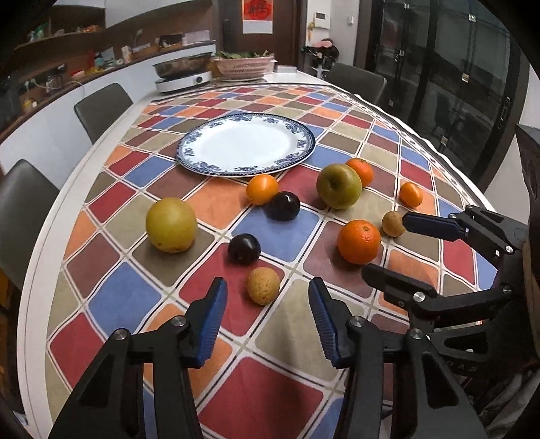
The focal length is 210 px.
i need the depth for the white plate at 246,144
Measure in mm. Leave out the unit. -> 311
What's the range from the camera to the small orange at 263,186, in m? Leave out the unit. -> 0.208
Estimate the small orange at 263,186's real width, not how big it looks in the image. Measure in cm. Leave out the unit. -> 3.7
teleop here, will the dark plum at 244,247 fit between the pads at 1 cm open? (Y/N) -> N
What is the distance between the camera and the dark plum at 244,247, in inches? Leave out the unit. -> 6.6
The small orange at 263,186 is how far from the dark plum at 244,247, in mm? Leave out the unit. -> 72
